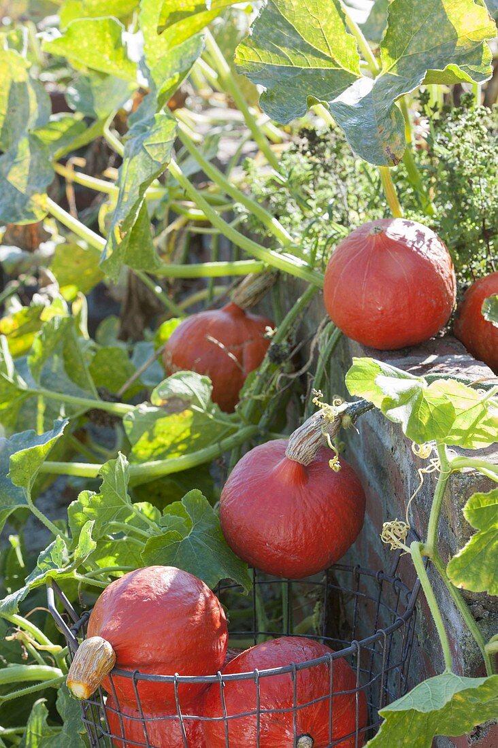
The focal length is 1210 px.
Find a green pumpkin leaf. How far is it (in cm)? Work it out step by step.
Location: (133, 192)
Edges: (115, 279), (156, 114)
Size in pixels = √((156 − 115)² + (279 − 114)²) = 170 px
Physical size ≈ 21.4 cm
Distance = focal length × physical size ÷ size in pixels = 1210 × 21.4 ÷ 170 = 152.3 cm
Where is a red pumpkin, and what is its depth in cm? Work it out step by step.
Location: (291, 506)
Edges: (257, 568), (320, 423)
Size in pixels = √((320 − 257)² + (568 − 423)²) = 158 px
Physical size ≈ 17.6 cm
Distance = focal length × physical size ÷ size in pixels = 1210 × 17.6 ÷ 158 = 134.8 cm
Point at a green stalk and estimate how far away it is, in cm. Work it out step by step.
Location: (156, 464)
Edges: (39, 472), (257, 432)
Size in pixels = √((257 − 39)² + (472 − 432)²) = 222 px
Physical size ≈ 30.5 cm
Distance = focal length × physical size ÷ size in pixels = 1210 × 30.5 ÷ 222 = 166.2 cm
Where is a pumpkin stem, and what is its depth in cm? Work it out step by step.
Location: (90, 666)
Edges: (75, 695), (105, 638)
Size in pixels = √((105 − 75)² + (695 − 638)²) = 64 px
Physical size ≈ 6.1 cm
Distance = focal length × physical size ÷ size in pixels = 1210 × 6.1 ÷ 64 = 115.3 cm
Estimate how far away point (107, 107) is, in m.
1.884
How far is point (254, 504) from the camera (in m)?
1.347
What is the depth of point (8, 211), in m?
1.819
